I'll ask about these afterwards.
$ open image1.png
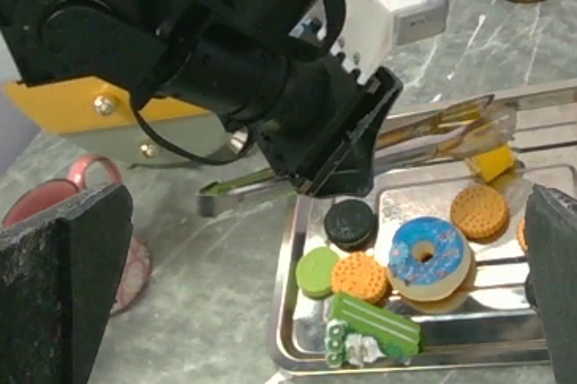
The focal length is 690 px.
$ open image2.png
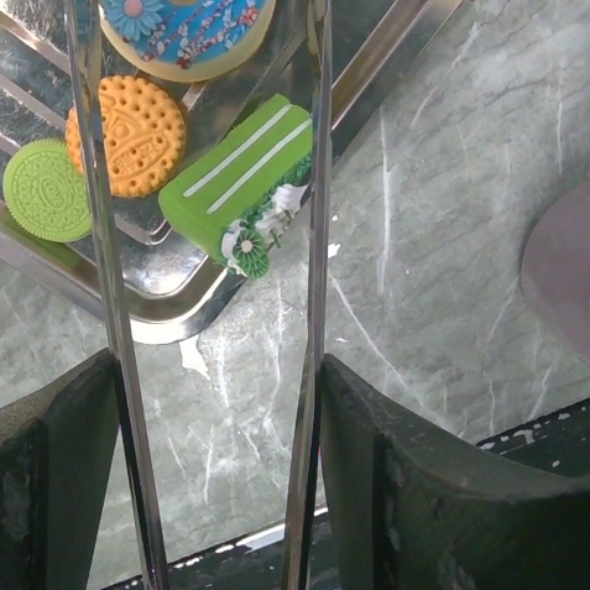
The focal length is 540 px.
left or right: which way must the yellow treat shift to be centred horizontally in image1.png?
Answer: left
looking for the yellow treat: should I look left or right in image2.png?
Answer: left
